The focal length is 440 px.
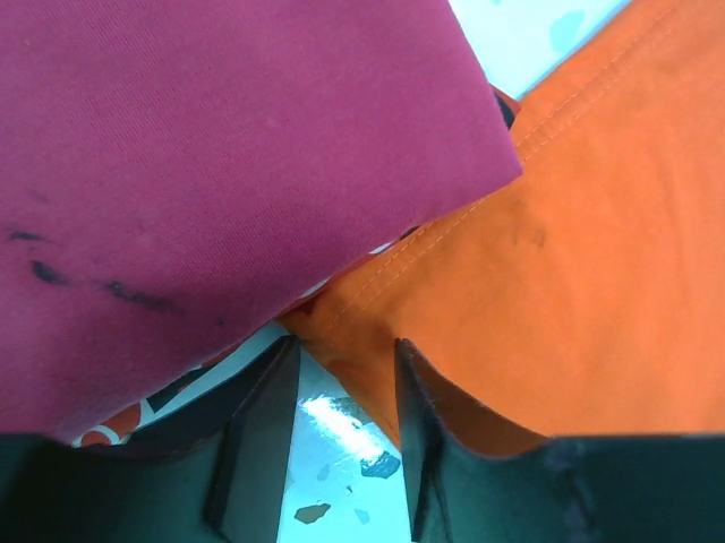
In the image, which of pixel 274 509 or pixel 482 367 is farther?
pixel 482 367

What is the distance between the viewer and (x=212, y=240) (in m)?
0.085

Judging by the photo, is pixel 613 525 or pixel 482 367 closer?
pixel 613 525

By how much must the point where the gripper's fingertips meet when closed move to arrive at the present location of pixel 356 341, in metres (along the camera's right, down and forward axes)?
(0.003, -0.002, 0.005)

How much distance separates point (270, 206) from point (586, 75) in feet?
0.446

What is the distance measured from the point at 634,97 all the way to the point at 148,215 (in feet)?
0.569

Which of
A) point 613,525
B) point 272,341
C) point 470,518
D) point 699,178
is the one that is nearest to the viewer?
point 613,525

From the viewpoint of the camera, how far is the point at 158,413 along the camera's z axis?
137mm

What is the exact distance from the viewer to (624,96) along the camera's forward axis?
0.164 meters

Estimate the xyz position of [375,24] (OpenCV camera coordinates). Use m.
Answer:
(0.001, -0.053, 0.092)

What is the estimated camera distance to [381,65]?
0.093m

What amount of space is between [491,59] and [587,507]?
15.4 centimetres

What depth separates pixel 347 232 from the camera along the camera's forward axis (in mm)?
95

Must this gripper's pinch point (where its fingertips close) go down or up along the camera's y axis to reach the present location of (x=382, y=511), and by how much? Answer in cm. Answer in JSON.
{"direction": "down", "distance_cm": 6.9}

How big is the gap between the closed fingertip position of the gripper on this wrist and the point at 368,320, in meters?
0.013

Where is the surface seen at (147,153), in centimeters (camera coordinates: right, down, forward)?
(-4.1, -2.3, 8.2)

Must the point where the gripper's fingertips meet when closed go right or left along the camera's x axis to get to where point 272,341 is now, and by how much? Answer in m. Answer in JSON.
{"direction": "left", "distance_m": 0.025}

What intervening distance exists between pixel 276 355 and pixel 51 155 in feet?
0.228

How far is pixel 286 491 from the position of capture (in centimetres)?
16.3

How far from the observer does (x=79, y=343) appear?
0.084 m

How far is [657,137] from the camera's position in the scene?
0.558ft

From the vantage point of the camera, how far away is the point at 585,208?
0.168 meters

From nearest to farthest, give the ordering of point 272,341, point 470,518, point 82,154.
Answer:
point 470,518 < point 82,154 < point 272,341

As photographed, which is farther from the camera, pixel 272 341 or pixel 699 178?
pixel 699 178

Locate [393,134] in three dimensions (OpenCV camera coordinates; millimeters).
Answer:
(5, -30, 95)

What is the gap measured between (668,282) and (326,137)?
0.166m
